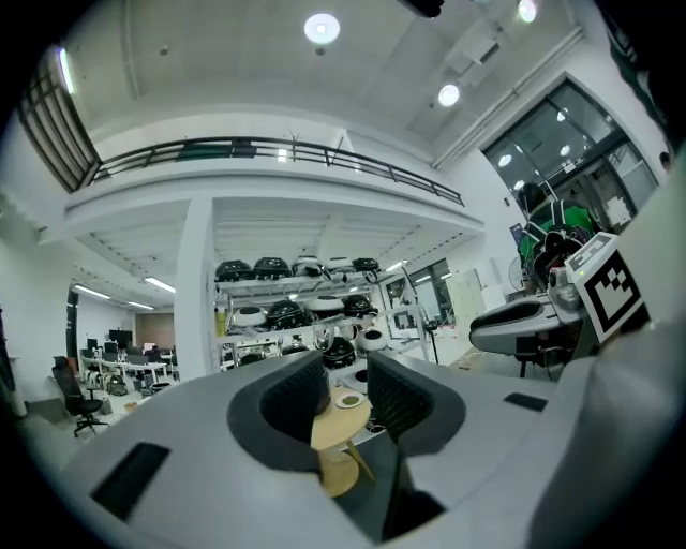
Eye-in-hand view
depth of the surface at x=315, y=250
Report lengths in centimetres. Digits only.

310.0

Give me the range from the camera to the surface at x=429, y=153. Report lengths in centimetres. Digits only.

369.3

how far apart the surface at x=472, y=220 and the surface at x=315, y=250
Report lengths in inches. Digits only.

142.8

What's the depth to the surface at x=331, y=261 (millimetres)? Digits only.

1564

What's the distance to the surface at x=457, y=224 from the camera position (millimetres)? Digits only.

2665

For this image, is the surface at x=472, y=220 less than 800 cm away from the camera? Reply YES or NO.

YES

